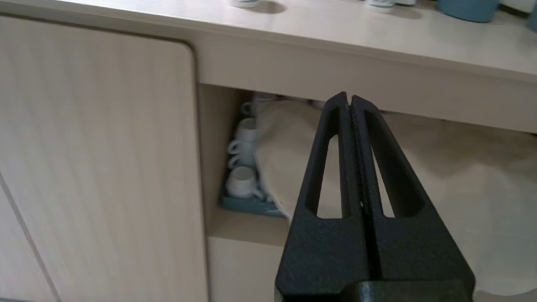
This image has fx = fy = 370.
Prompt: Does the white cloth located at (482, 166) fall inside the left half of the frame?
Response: No

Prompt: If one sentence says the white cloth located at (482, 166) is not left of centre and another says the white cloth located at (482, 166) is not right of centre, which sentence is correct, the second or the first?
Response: The first

